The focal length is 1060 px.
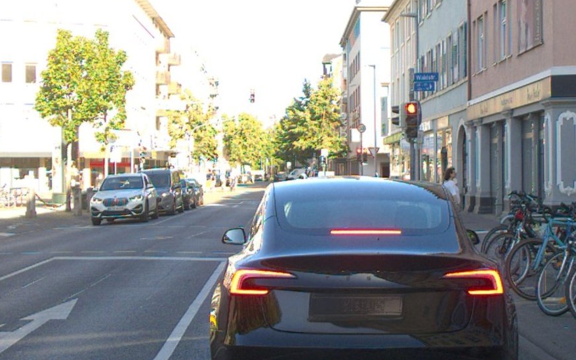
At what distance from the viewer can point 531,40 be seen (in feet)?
96.9

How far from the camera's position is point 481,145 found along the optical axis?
1464 inches

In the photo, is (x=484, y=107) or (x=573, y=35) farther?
(x=484, y=107)

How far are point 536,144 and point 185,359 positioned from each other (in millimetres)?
22781

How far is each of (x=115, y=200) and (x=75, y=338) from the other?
24.9 metres

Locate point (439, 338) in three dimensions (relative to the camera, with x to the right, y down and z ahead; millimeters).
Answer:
(812, 808, 5636)

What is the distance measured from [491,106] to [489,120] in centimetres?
115

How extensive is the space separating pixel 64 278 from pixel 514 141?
1943 centimetres

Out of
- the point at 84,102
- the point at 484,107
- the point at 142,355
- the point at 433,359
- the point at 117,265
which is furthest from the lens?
the point at 84,102

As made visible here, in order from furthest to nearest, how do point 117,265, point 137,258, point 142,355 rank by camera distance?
1. point 137,258
2. point 117,265
3. point 142,355

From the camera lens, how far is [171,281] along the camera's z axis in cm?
1493

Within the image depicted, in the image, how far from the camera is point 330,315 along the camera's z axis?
5611 mm

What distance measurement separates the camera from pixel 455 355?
18.6 feet

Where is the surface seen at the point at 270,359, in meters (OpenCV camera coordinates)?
(-0.09, 0.92, 5.68)

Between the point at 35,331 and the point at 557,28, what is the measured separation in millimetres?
20026

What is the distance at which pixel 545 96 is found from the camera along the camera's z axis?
27.9m

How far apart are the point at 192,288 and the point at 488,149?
24659 millimetres

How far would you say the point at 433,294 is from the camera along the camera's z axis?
5.81 meters

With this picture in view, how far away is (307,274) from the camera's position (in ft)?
18.9

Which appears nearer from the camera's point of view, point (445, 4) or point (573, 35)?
point (573, 35)

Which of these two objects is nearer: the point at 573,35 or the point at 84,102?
the point at 573,35

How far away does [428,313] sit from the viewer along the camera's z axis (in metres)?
5.57

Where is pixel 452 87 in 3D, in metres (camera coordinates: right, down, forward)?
(6.85, -3.65, 43.63)
